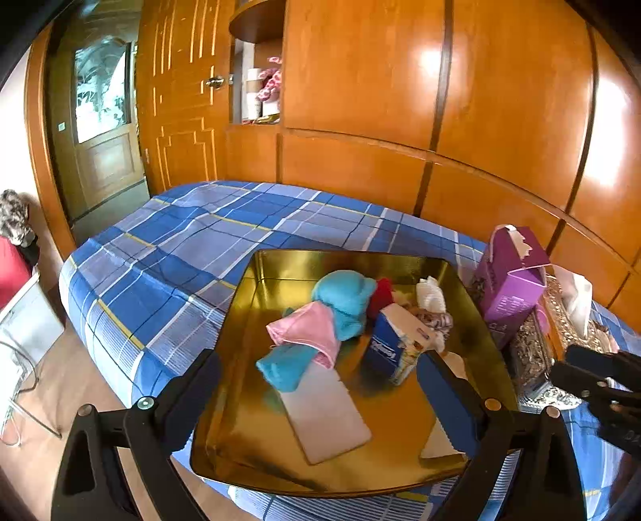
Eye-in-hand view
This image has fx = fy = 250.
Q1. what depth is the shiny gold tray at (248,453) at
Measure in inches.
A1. 6.8in

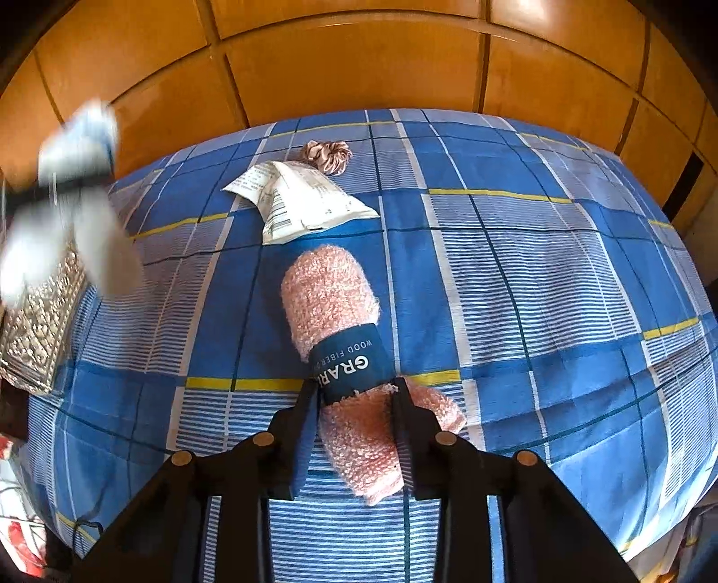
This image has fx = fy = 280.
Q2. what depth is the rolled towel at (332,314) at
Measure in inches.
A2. 4.3in

